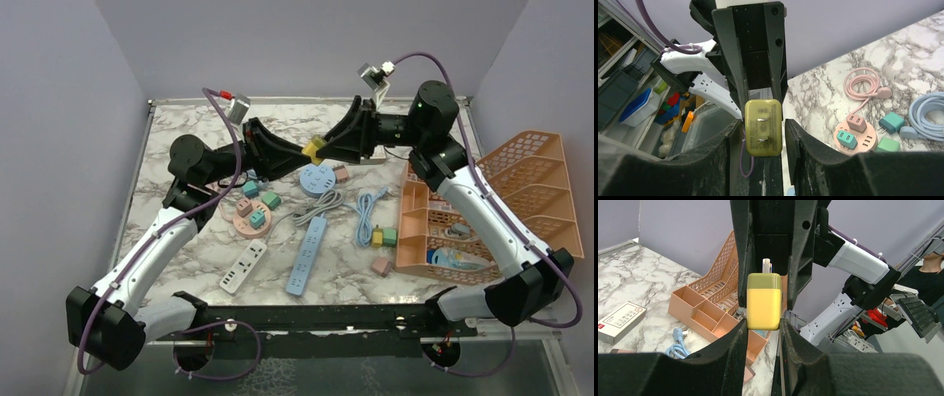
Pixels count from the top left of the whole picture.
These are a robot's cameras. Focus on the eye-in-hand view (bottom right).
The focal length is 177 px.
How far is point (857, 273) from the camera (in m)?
0.39
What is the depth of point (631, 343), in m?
0.46
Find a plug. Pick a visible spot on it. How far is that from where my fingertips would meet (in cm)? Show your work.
Where the fingertips would meet: pixel (763, 322), depth ~ 14.9 cm
Plug: pixel (763, 302), depth ~ 13.4 cm
Ahead = object depth - fingertip depth = 13.4 - 14.9 = -1.5 cm
Right of the fingertips ~ 0.1 cm
Down from the fingertips ~ -1.7 cm
Distance = sqrt(ahead**2 + right**2 + down**2) = sqrt((-1.5)**2 + 0.1**2 + (-1.7)**2) = 2.3 cm
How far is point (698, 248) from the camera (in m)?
0.79
